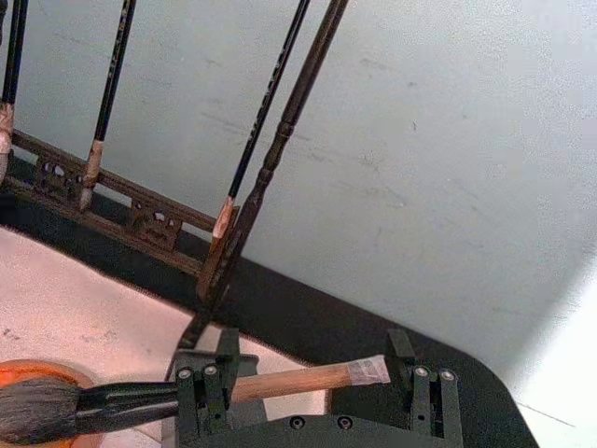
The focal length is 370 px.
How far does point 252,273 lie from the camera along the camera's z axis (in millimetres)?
479

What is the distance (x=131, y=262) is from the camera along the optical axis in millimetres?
389

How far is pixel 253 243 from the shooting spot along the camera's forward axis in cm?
50.5

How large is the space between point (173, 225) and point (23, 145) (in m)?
0.149

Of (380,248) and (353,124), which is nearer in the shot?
(353,124)

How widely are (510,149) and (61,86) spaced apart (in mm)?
561

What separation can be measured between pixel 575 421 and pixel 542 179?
0.372 m

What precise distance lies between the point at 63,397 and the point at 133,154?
13.88 inches

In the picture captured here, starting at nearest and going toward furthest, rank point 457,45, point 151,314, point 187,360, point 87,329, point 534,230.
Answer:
point 187,360 → point 87,329 → point 151,314 → point 457,45 → point 534,230

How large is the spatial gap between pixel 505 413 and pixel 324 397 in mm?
242

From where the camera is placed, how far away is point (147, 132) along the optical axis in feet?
1.554

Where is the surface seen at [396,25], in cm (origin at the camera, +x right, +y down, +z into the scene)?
(10.9, -21.5, 39.5)

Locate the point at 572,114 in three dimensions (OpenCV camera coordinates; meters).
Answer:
(0.302, -0.120, 0.398)

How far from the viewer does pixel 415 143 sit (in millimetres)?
433

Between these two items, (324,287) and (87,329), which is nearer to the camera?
(87,329)

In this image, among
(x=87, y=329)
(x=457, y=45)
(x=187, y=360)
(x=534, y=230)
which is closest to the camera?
(x=187, y=360)

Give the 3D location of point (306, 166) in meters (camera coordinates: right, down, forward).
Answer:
(0.013, -0.072, 0.461)

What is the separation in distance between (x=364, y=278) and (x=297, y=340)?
0.148 meters

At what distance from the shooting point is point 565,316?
0.479 meters

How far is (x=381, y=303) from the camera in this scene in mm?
508

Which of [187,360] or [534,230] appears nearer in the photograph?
[187,360]

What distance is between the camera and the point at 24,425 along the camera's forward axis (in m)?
0.191

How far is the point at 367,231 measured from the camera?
47.8 cm
